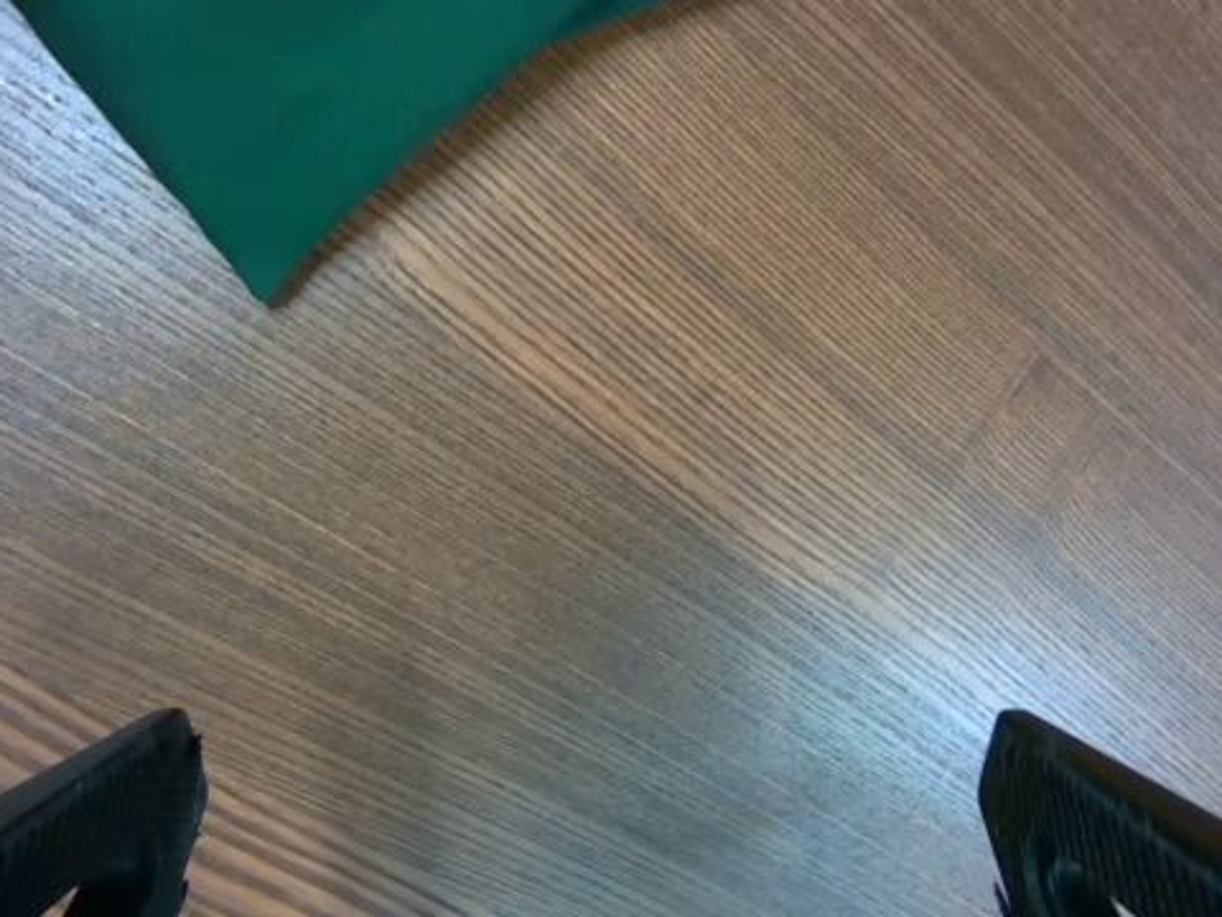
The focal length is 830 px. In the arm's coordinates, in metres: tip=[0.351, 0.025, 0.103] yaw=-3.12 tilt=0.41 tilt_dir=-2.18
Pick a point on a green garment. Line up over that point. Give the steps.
Green garment: pixel (278, 100)
Spot straight below the gripper: (480, 538)
Error right in the picture ~ -0.041 m
Error up in the picture ~ 0.093 m
Picture right, in the arm's axes = (cos(yaw), sin(yaw)) = (cos(-3.12), sin(-3.12)) = (-1.000, -0.022)
Picture up, in the arm's axes = (-sin(yaw), cos(yaw)) = (0.022, -1.000)
Move = error right * picture right + error up * picture up = -0.041 * (-1.000, -0.022) + 0.093 * (0.022, -1.000) = (0.043, -0.092) m
Target = tip + move = (0.351, 0.025) + (0.043, -0.092) = (0.394, -0.067) m
Length of the move = sqrt(0.043**2 + (-0.092)**2) = 0.102 m
Lined up before moving (within 0.02 m)? 0.102 >= 0.02, so no
